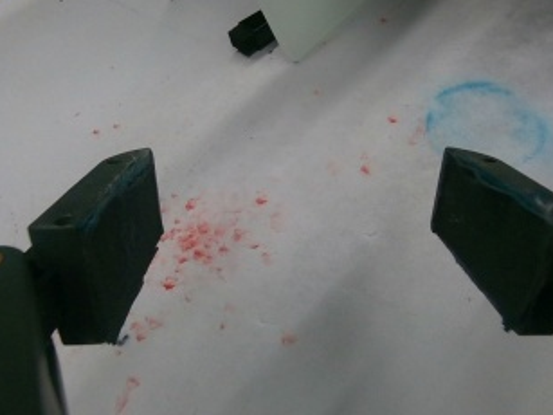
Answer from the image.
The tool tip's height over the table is 5 centimetres.
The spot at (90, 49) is 0 centimetres above the table.
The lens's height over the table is 14 centimetres.
